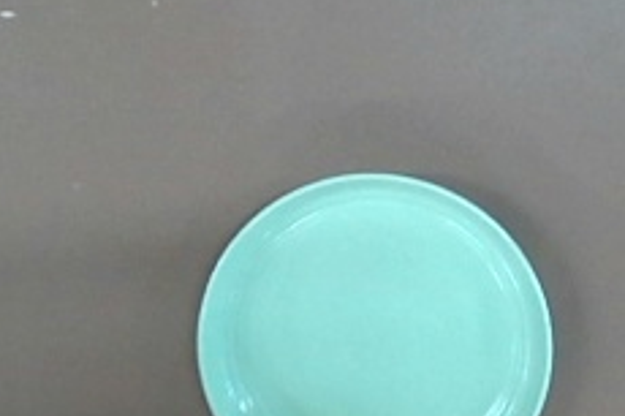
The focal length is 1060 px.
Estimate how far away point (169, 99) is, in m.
0.582
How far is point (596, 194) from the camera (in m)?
0.588
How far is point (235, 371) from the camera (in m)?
0.608
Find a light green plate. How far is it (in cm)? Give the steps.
Pixel: (376, 346)
Edge pixels: (199, 346), (550, 346)
Size in the image = 550 - 199 = 351 px
Actual size ≈ 19.7 cm
Depth = focal length × actual size / size in the image = 1060 × 19.7 / 351 = 59.5 cm
